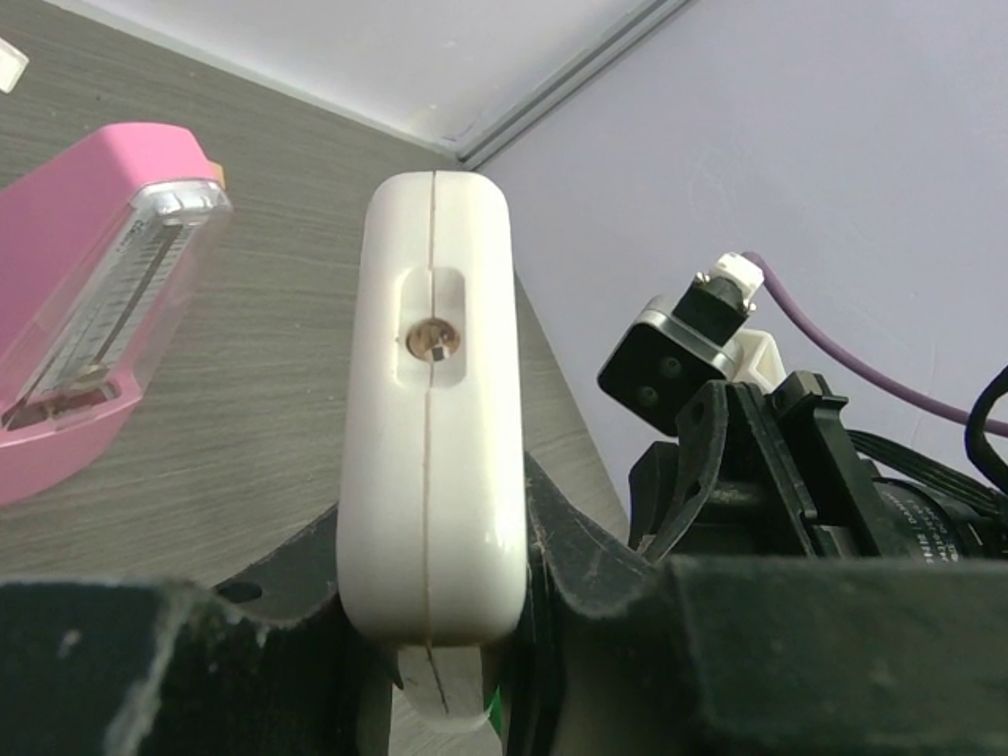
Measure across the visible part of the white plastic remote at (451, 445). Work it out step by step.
Actual span ≈ 1.6 cm
Endpoints: (345, 445), (522, 445)
Span in pixels = 522 − 345 = 177 px
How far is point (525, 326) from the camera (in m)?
0.868
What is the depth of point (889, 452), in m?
0.236
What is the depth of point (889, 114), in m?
0.715
